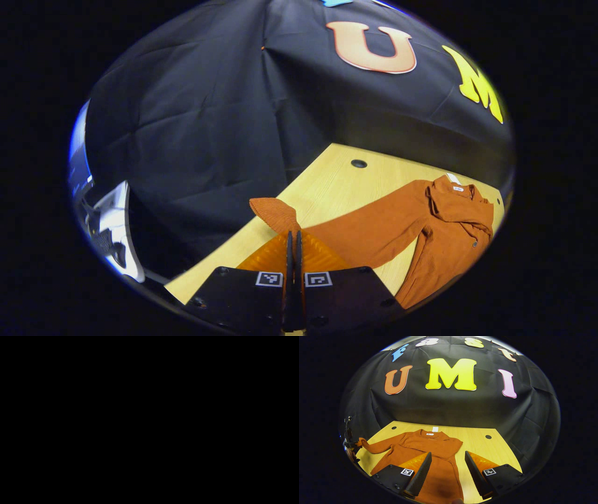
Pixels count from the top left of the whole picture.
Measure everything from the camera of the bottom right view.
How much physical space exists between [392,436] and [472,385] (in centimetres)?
73.6

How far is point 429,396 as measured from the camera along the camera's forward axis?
0.488m

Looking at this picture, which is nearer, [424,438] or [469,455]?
[469,455]

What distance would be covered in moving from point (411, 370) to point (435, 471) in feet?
2.485

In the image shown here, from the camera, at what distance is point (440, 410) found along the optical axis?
552mm

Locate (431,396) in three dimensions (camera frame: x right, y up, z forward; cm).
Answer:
(-12.0, 20.8, 48.5)

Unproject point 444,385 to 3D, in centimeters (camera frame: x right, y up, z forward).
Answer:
(-3.3, 27.9, 44.5)

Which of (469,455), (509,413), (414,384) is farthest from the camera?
(509,413)

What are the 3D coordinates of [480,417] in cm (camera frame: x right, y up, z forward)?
(25.7, 4.5, 56.7)

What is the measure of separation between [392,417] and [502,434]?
3.909 feet

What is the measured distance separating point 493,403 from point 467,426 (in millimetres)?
309

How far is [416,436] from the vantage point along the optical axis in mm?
469

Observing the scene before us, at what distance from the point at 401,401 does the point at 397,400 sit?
0.046m

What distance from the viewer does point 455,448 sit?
40.0 cm

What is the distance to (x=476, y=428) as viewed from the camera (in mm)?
642

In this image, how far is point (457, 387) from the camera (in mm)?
447

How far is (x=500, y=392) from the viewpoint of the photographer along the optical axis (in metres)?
0.428

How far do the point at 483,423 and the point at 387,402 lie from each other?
36.27 inches

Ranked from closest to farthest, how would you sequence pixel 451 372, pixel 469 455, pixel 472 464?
pixel 472 464 < pixel 469 455 < pixel 451 372

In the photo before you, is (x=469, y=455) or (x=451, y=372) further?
(x=451, y=372)

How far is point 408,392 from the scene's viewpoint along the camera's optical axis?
1.569 ft

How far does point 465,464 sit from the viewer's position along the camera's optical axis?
311 mm

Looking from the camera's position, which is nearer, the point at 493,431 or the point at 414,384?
the point at 414,384
